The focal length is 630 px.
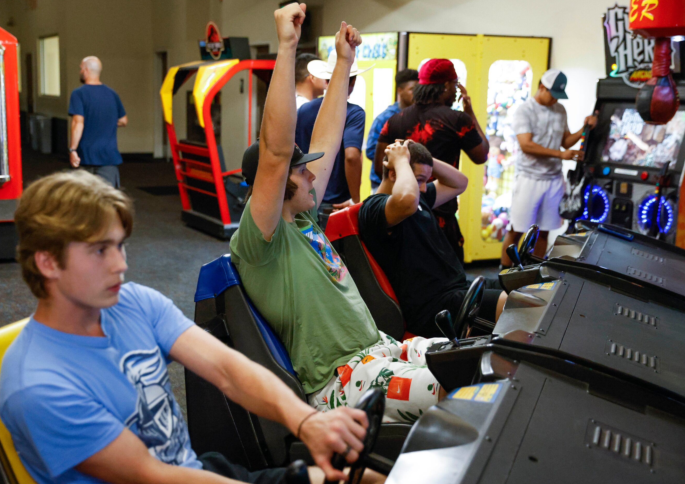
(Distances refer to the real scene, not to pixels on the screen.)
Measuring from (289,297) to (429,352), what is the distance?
48 centimetres

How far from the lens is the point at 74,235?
1.06m

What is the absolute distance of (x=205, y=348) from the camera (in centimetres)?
132

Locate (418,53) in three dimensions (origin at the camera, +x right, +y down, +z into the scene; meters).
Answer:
(0.56, -1.40, 4.66)

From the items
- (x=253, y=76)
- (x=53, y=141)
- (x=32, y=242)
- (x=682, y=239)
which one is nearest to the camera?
(x=32, y=242)

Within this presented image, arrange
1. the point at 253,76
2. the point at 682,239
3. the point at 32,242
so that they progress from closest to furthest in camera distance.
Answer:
the point at 32,242, the point at 682,239, the point at 253,76

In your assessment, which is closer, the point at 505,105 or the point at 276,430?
the point at 276,430

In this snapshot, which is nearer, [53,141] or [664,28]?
[664,28]

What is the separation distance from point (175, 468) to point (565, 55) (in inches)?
186

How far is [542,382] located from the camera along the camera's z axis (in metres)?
1.33

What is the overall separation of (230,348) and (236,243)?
0.44 meters

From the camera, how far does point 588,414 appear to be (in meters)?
1.24

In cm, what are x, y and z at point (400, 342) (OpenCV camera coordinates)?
(22, 37, 234)

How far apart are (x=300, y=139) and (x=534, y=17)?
2.65 meters

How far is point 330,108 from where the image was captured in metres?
2.27

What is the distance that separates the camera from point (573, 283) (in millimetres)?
2071

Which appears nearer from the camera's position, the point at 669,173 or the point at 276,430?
the point at 276,430

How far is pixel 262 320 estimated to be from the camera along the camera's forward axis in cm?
183

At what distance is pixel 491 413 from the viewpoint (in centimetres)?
115

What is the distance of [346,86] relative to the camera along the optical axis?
227 centimetres

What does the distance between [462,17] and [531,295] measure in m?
4.40

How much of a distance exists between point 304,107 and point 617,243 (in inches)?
73.2

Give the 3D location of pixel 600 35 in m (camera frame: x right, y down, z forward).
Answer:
(1.93, -1.54, 4.68)
